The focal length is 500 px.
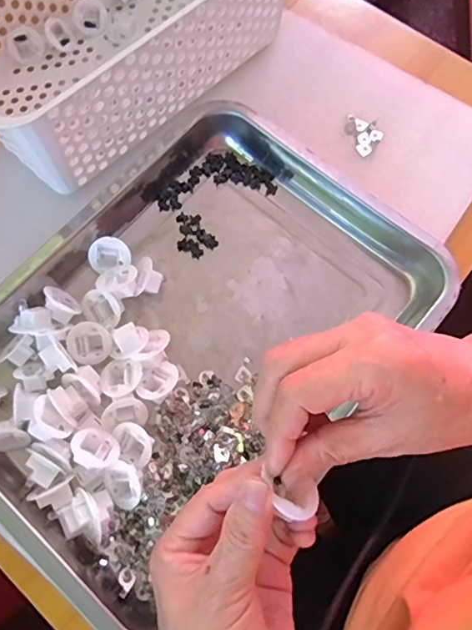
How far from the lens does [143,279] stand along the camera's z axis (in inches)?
16.30

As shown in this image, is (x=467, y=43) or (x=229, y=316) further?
(x=467, y=43)

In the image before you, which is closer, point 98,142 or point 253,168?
point 98,142

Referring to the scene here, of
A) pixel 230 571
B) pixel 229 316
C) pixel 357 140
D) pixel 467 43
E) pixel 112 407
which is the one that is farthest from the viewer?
pixel 467 43

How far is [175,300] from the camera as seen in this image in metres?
0.43

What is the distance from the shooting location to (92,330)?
39.5cm

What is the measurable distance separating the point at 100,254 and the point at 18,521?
0.21 meters

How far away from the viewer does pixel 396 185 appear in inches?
18.51

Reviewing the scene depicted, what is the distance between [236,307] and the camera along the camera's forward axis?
42.9 centimetres

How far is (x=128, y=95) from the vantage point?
397mm

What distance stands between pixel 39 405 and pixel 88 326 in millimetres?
71

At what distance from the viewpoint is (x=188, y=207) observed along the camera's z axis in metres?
0.45

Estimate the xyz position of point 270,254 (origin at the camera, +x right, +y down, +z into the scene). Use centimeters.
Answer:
(3.0, -5.5, 44.4)

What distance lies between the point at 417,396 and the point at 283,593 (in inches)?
5.58

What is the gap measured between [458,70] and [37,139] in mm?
439

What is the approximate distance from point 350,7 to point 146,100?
291 millimetres

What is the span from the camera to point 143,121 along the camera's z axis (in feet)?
1.46

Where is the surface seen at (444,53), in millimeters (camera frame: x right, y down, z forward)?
(223, -283, 535)

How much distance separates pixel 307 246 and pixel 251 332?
95 millimetres

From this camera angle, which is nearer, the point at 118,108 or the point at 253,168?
the point at 118,108

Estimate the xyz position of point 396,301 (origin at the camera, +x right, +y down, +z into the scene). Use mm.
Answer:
(137, -13, 434)

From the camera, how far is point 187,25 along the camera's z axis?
384mm

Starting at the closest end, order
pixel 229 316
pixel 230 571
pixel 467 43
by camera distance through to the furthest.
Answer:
pixel 230 571 < pixel 229 316 < pixel 467 43
